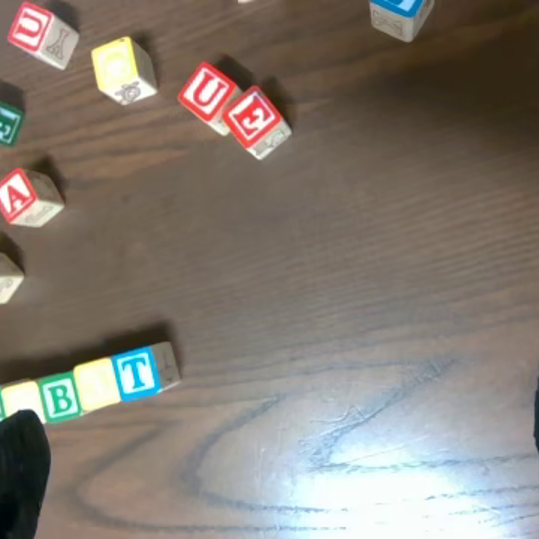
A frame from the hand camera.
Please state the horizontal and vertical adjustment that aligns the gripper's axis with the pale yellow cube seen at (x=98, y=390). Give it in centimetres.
12.1 centimetres left and 13.3 centimetres down
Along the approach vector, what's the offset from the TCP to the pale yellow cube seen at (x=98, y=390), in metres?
around 0.182 metres
